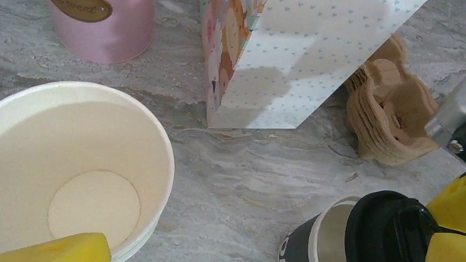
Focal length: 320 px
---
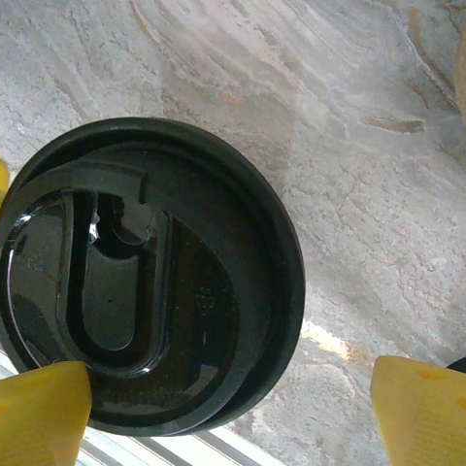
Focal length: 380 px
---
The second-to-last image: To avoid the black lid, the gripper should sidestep left.
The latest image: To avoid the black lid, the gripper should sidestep right.
